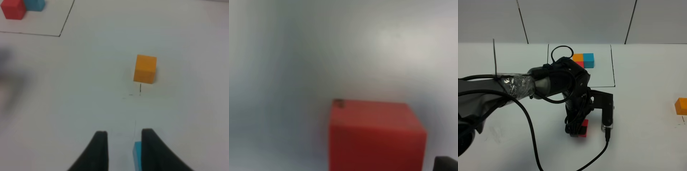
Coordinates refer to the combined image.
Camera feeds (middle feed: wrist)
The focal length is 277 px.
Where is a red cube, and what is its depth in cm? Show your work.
Pixel: (374, 154)
Edge pixels: (328, 150), (423, 156)
Size in pixels = √((423 − 328)² + (156 − 150)²) = 95 px
True size ≈ 3.9 cm
Depth = focal length × true size ÷ size in pixels = 277 × 3.9 ÷ 95 = 11.4 cm
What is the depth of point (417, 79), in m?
0.139
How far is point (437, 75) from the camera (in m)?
0.137
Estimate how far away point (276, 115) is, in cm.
15.7
